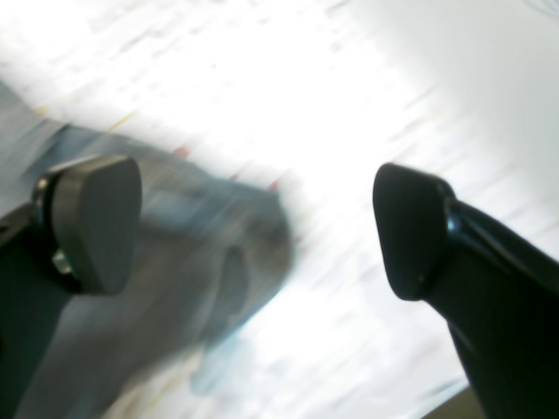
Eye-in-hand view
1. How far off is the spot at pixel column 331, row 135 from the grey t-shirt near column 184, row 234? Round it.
5 in
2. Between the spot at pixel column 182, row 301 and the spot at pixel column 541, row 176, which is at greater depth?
the spot at pixel column 541, row 176
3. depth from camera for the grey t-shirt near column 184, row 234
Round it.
9 in
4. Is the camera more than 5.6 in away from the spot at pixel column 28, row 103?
yes
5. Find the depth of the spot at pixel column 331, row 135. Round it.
10 in
